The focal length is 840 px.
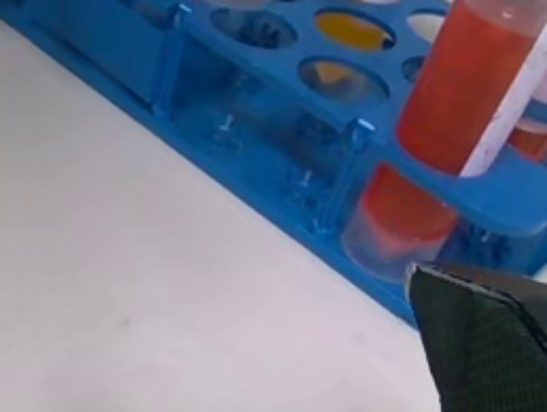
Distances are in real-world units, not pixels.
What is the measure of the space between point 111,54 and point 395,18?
0.317 ft

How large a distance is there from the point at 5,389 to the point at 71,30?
5.91 inches

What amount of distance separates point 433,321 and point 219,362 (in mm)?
129

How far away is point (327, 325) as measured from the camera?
0.25m

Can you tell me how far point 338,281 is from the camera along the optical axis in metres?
0.27

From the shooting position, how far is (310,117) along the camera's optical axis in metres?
0.26

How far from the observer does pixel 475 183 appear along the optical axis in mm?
239

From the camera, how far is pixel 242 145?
0.28m

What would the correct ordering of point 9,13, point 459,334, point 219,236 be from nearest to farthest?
point 459,334 < point 219,236 < point 9,13

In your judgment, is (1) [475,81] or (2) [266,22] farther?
(2) [266,22]

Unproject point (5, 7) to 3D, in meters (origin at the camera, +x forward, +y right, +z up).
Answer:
(0.315, -0.101, 0.076)

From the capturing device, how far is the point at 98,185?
0.27 metres

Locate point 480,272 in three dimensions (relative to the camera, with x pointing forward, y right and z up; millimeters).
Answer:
(99, 23, -8)

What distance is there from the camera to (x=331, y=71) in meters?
0.27

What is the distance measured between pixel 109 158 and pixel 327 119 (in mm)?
76

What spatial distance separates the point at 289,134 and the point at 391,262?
0.05m

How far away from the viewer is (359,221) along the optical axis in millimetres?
260

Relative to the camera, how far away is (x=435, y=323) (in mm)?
103

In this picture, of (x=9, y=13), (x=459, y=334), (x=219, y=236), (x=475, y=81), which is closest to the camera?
(x=459, y=334)

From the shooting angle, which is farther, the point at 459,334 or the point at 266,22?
the point at 266,22

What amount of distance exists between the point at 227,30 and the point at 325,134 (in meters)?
0.05

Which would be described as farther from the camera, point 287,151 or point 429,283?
point 287,151

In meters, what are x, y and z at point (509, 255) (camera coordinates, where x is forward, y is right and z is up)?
(0.263, 0.068, -0.015)
